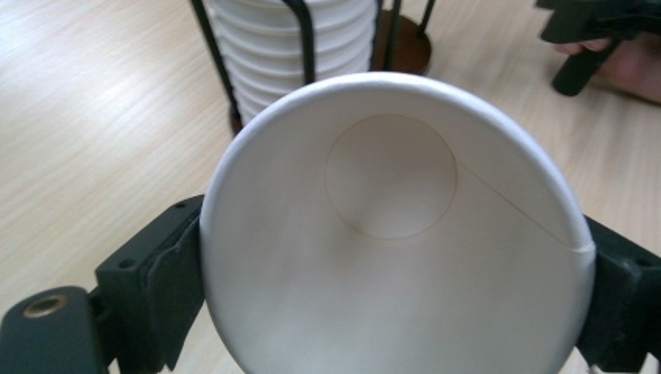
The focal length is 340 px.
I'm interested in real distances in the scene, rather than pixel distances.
The distance of the spot at pixel 181,78 from the spot at pixel 432,165 is about 0.250m.
The spot at pixel 229,53 is at a depth of 0.178m.
Looking through the camera, the spot at pixel 181,78 is about 0.280m away.
The distance separating the spot at pixel 229,53 and the spot at pixel 98,165 is roughly 0.130m.
Along the camera's viewing axis, the spot at pixel 261,298 is 0.088m out.
